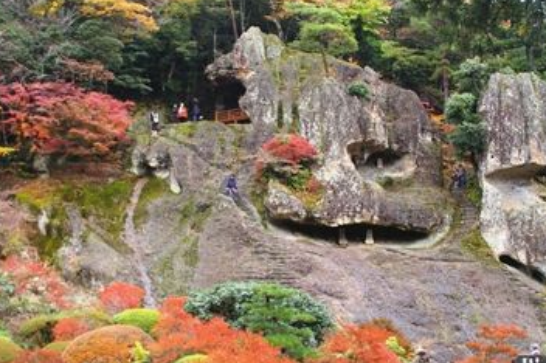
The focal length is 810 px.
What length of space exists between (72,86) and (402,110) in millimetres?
10852

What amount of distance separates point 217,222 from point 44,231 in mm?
4825

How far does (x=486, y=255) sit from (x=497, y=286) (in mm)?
1522

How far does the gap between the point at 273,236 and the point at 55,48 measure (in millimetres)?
9110

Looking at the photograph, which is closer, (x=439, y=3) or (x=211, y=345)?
(x=439, y=3)

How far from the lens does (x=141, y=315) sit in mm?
15611

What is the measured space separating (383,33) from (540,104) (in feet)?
28.7

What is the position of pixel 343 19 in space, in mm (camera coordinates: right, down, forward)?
(2557, -5884, 30148)

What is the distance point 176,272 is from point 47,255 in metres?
3.49

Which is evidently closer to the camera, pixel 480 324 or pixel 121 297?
pixel 121 297

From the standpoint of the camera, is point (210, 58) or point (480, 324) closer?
point (480, 324)

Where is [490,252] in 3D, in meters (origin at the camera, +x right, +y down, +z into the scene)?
(6.55, 2.13, 24.61)

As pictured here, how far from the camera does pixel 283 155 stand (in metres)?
24.3

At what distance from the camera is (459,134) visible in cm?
2649

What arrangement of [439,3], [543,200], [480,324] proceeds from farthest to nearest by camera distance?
[543,200]
[480,324]
[439,3]

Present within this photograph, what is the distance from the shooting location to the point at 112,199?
24.0 meters

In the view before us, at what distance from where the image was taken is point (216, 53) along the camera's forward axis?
30.6 metres

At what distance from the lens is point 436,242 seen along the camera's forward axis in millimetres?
25167

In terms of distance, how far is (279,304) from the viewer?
49.9 feet

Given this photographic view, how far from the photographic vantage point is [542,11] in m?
8.65

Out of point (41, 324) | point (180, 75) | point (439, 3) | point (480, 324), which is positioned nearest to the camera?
point (439, 3)

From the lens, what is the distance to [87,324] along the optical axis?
14.9m

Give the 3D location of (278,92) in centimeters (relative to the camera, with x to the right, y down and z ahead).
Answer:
(17, -289, 2672)
